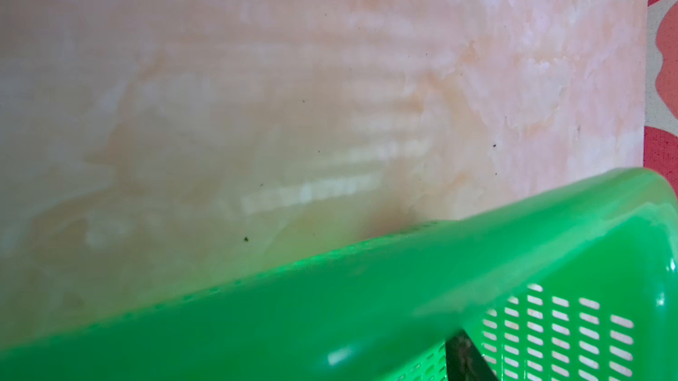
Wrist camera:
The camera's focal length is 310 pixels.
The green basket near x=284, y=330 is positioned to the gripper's left.
